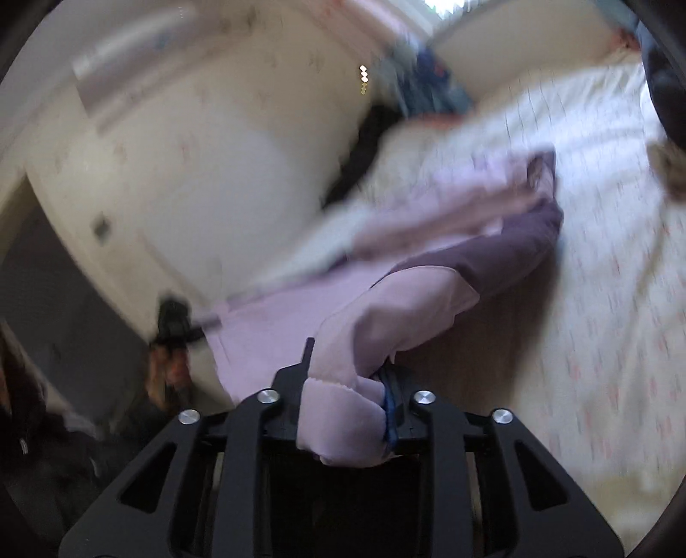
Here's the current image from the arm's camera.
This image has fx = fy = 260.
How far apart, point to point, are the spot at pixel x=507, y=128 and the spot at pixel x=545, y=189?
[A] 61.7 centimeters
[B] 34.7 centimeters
[A] 61.7 centimeters
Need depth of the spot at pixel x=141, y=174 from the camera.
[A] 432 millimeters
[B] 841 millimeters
[B] 841 millimeters
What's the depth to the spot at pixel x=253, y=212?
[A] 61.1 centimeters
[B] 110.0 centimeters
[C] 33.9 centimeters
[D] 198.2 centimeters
[B] 110.0 centimeters
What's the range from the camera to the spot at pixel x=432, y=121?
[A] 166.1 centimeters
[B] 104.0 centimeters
[B] 104.0 centimeters
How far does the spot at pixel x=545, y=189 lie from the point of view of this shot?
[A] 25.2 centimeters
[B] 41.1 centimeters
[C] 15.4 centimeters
[A] 25.2 centimeters
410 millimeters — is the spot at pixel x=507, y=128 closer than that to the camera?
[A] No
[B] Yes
[A] No
